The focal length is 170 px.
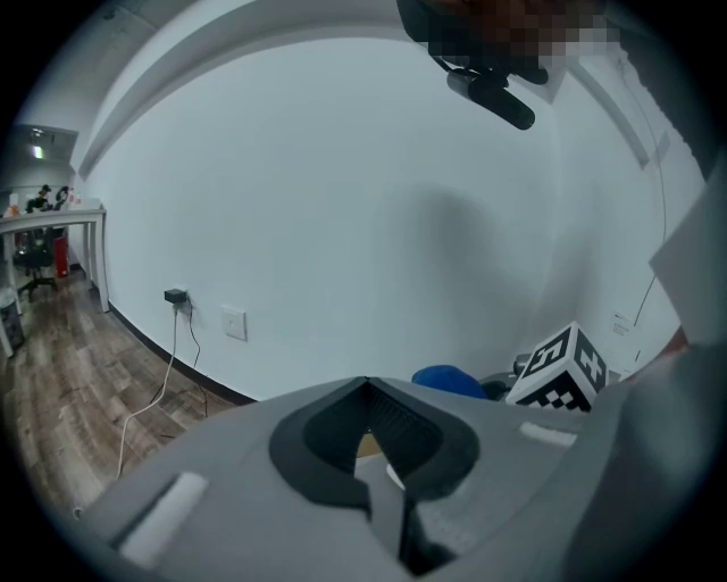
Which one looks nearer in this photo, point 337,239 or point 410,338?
point 337,239

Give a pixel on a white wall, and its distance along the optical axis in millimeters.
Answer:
[342, 206], 340 millimeters

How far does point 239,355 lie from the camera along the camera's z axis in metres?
0.435

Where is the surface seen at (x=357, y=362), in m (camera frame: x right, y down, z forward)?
(-0.020, 0.181, 0.421)

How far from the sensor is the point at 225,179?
12.95 inches

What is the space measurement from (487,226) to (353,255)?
31.9cm

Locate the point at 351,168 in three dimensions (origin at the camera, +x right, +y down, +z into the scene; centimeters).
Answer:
(-2.9, -26.2, 32.0)

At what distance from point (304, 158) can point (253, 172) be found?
5.41 inches

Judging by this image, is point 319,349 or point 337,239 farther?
point 319,349

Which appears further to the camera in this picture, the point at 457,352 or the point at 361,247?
the point at 457,352

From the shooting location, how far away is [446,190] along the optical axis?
320 mm

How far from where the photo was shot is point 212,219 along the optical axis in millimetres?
353

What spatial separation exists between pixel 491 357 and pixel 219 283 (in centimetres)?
79.1

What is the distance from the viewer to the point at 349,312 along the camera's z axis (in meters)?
0.392

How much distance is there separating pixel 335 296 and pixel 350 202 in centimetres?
20.7

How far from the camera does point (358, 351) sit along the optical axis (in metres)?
0.414

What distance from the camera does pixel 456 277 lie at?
0.365 meters

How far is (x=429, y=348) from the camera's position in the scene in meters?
0.406
